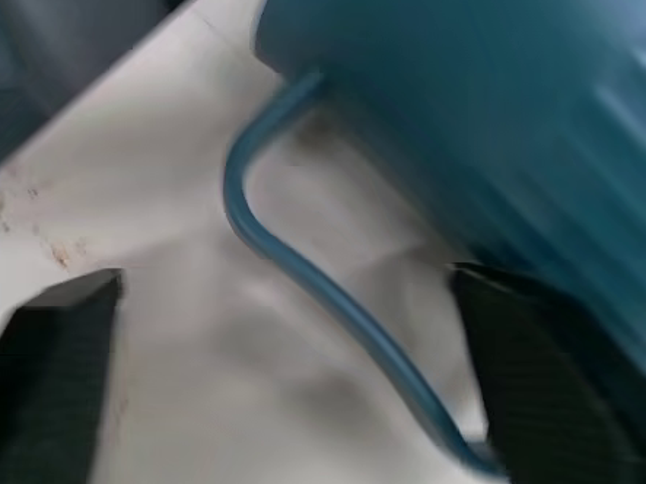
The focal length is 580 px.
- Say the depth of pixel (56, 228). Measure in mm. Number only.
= 112
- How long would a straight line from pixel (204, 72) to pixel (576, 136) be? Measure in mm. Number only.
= 73
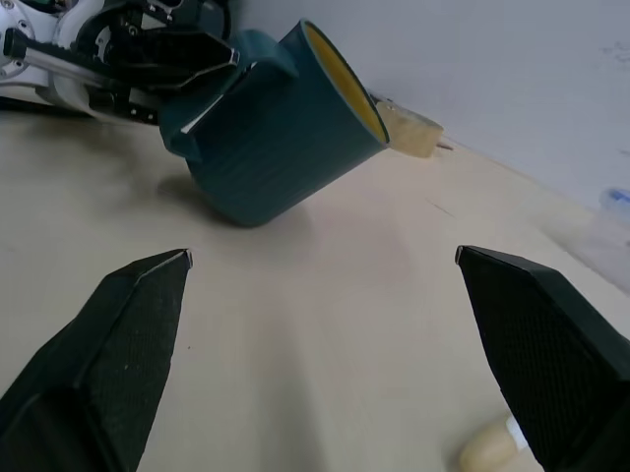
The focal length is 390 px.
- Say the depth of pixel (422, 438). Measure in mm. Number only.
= 162
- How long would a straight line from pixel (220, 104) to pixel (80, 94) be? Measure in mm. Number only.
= 91
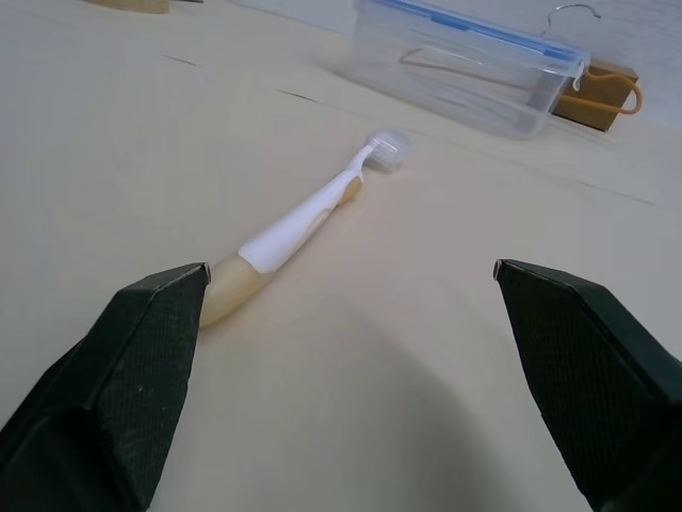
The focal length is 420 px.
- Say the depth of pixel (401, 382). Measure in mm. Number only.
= 118
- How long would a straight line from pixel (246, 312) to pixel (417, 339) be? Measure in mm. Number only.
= 55
